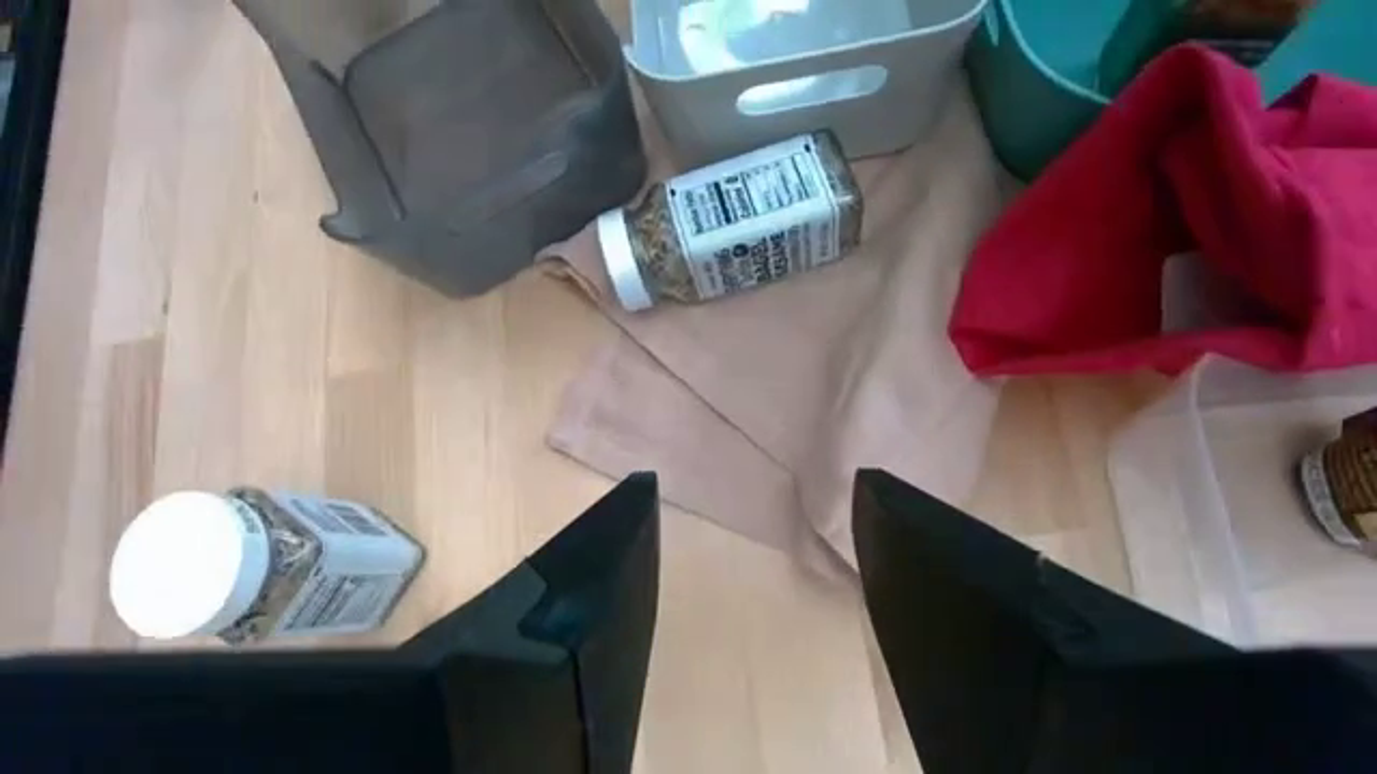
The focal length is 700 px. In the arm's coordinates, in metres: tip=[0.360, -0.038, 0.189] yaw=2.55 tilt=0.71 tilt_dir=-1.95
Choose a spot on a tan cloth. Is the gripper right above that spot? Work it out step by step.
Tan cloth: at (818, 409)
Where the gripper would land: (794, 582)
Gap right in the picture: about 0.014 m
Gap up in the picture: about 0.069 m
Picture right, in the arm's axes = (cos(yaw), sin(yaw)) = (cos(2.55), sin(2.55)) = (-0.830, 0.558)
Picture up, in the arm's axes = (-sin(yaw), cos(yaw)) = (-0.558, -0.830)
Move = gap right * picture right + gap up * picture up = 0.014 * (-0.830, 0.558) + 0.069 * (-0.558, -0.830) = (-0.050, -0.049) m
New position = tip + move = (0.360, -0.038) + (-0.050, -0.049) = (0.310, -0.087) m
Distance to move = sqrt((-0.050)^2 + (-0.049)^2) = 0.070 m
Lined up (within 0.02 m)? 0.070 >= 0.02, so no
